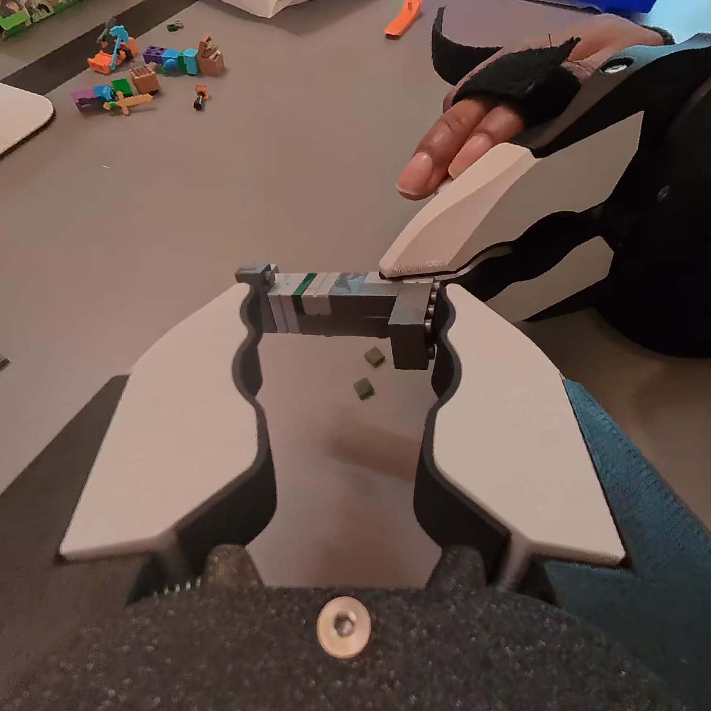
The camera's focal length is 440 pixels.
The picture puts the surface at (32, 512) at a depth of 6.5cm.
From the surface at (562, 443) to the surface at (32, 512) it is 8.4cm.
How much farther the surface at (207, 219) is than the surface at (679, 571) from the camera: 21.6cm.
Of the surface at (214, 332) and the surface at (74, 408), the one farther from the camera is the surface at (74, 408).
Relative to the camera, the surface at (562, 443) sits at a depth of 7.9cm.
Measured in 3D, the distance from the surface at (45, 251) to the surface at (214, 332) is 22.8cm.
Going straight from the surface at (207, 219) to the surface at (679, 571) covers 28.3cm.
The distance from the camera to the surface at (45, 251) is 26.1cm.
